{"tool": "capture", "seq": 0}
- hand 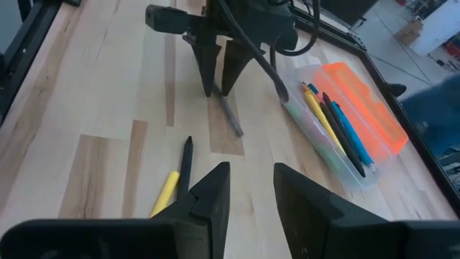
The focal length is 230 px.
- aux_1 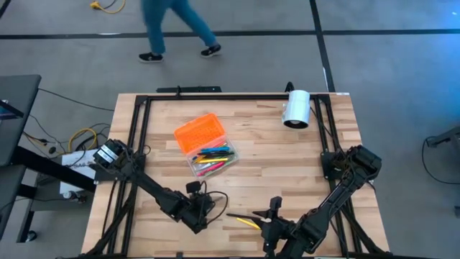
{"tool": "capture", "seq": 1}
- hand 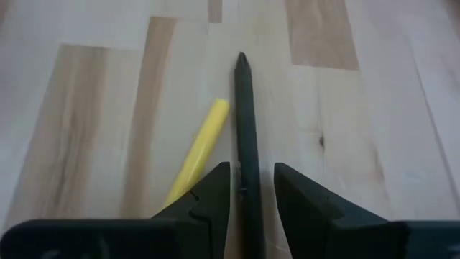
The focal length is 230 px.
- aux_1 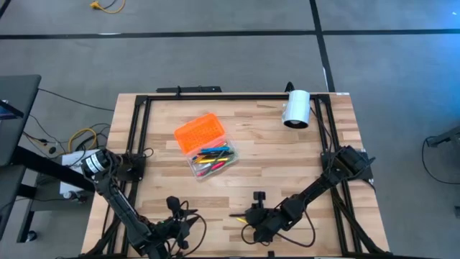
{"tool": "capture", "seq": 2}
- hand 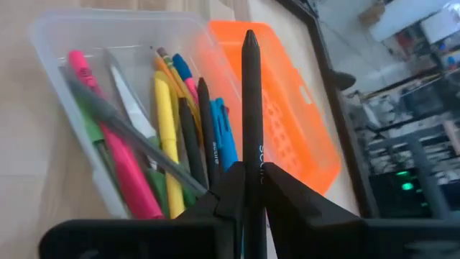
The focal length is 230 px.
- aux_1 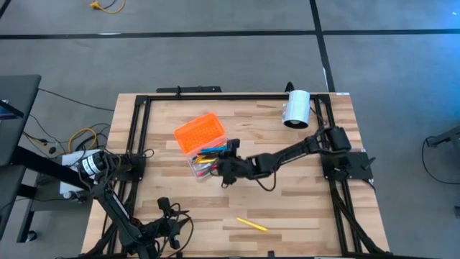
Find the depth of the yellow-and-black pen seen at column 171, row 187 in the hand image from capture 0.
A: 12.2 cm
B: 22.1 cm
B
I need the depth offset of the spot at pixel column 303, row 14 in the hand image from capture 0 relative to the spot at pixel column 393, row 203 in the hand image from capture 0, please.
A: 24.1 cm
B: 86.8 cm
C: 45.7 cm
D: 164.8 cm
A
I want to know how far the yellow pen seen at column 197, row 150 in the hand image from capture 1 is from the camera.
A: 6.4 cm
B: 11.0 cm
B
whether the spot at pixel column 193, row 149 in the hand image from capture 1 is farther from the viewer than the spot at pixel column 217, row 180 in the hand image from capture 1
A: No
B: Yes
B
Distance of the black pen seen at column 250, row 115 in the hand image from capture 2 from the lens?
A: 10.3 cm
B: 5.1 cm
A
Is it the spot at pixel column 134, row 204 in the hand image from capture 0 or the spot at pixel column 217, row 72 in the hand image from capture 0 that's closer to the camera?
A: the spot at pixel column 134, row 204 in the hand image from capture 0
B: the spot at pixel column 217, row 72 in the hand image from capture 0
A
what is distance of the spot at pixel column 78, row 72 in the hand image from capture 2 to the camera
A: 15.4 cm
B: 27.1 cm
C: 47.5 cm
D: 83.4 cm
A
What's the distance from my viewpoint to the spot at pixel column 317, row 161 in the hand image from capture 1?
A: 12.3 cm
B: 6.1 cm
A
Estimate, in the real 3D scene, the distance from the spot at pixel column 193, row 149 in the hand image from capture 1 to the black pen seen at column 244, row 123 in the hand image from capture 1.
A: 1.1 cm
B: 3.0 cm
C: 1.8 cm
B
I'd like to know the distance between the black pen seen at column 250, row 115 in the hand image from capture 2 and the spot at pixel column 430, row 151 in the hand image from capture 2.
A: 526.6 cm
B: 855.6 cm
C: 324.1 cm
C
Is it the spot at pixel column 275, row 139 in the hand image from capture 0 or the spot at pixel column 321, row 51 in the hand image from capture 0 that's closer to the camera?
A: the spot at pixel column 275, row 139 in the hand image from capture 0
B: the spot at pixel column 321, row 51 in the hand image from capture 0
A
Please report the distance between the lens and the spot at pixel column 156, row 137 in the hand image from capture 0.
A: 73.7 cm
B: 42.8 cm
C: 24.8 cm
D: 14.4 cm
C
